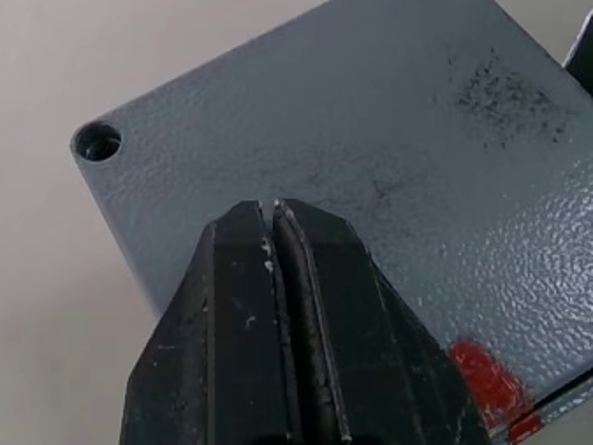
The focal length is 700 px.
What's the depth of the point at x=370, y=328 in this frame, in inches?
2.7 inches
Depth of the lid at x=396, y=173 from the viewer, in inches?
4.5 inches
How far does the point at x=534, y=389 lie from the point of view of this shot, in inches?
3.9 inches
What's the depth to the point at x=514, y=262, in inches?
4.2 inches
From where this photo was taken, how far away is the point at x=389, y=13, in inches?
5.0 inches
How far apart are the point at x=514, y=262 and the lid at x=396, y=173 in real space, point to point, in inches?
0.9 inches
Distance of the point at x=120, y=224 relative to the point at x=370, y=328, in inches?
2.1 inches
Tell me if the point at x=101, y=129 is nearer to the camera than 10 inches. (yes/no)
yes
